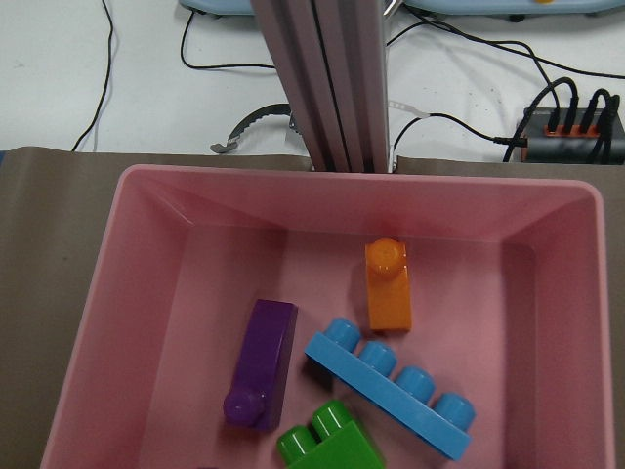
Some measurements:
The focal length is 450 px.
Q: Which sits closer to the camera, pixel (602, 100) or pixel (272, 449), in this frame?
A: Pixel (272, 449).
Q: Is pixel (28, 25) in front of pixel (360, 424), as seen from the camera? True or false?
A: False.
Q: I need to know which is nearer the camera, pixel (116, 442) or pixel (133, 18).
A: Pixel (116, 442).
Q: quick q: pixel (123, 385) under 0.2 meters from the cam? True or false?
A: False.
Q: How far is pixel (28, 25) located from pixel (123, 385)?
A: 0.665 meters.
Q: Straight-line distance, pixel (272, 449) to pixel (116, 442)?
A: 0.117 meters.
